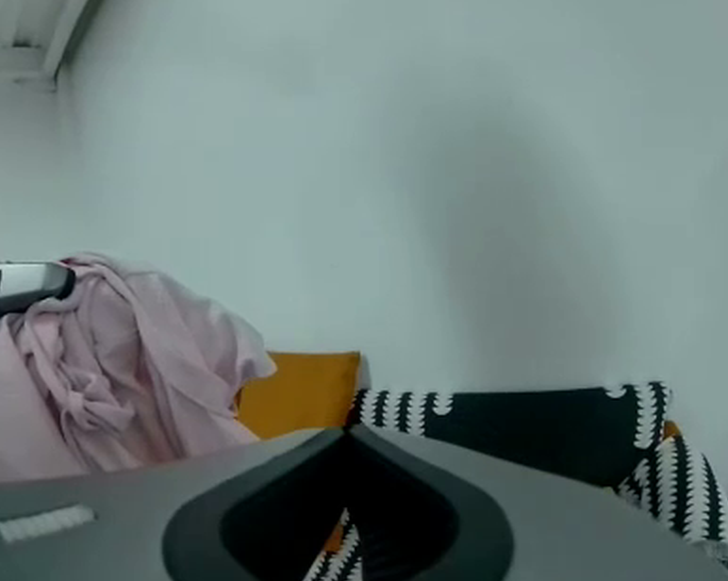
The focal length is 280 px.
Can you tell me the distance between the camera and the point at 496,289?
57.2 cm

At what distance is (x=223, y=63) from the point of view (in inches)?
25.59

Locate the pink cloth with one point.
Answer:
(119,353)

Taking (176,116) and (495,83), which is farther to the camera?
(176,116)

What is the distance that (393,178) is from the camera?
1.930 feet

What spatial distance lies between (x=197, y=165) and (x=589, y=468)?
1348mm

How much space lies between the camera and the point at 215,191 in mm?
800

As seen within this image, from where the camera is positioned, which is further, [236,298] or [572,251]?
[236,298]

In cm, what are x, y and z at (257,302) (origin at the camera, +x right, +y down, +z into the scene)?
(-33.5, 3.9, 86.2)

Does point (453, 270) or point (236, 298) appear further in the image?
point (236, 298)

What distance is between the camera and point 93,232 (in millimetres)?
1288

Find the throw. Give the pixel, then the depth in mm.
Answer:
(546, 429), 548 mm

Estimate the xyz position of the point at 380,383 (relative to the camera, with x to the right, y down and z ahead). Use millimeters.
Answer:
(46, 260, 773)

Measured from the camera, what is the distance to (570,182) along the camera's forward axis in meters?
0.449

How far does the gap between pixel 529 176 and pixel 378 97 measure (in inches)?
13.64

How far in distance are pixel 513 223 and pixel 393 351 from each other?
0.415 meters

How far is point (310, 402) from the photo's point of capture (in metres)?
0.726

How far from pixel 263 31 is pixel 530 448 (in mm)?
1230

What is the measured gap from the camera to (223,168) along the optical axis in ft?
2.502
